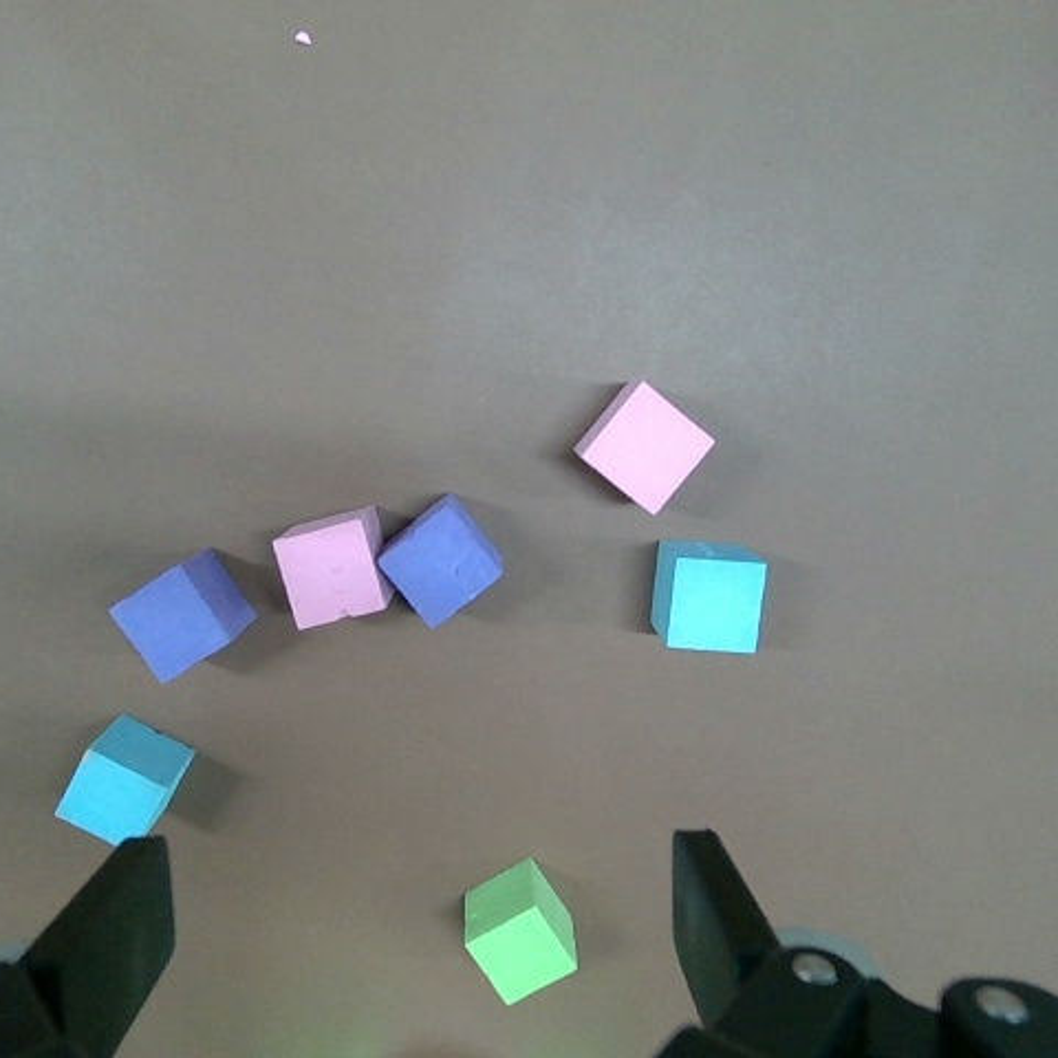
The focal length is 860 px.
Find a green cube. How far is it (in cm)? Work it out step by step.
Position in the image: (519, 933)
Edge pixels: (471, 959), (566, 906)
Apparent size = √((566 - 471)² + (959 - 906)²) = 109 px
Real size ≈ 8.1 cm
Distance from the camera = focal length · real size / apparent size = 860 · 8.1 / 109 = 63.9 cm
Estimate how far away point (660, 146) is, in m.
0.550
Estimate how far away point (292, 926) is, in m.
0.669
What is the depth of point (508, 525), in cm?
60.2
